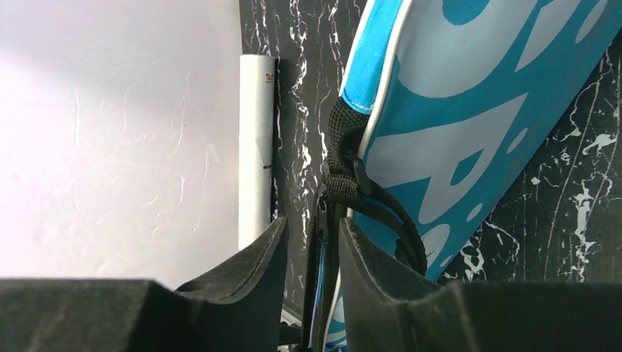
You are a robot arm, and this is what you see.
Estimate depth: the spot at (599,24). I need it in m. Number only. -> 0.189
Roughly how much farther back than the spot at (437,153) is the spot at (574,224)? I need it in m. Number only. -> 0.095
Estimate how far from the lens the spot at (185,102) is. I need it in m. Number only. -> 0.748
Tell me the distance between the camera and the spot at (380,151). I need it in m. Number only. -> 0.140
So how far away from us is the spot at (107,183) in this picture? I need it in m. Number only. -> 0.664
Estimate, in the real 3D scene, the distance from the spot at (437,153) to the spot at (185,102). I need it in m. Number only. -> 0.694
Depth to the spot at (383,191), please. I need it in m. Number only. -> 0.152
